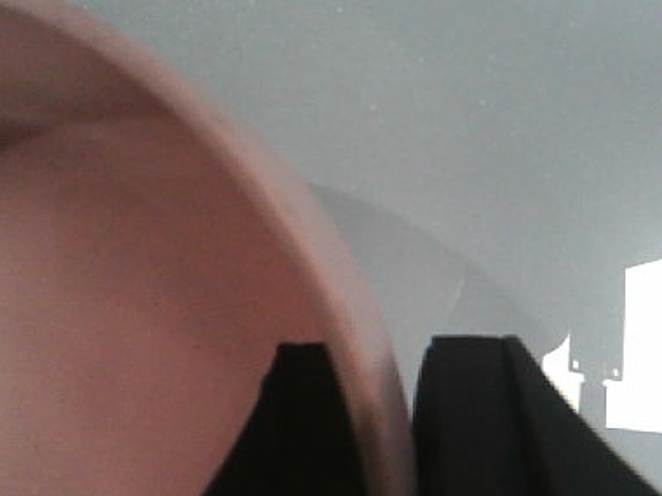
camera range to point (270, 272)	14.7 cm
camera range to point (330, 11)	16.4 cm
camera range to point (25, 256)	15.7 cm
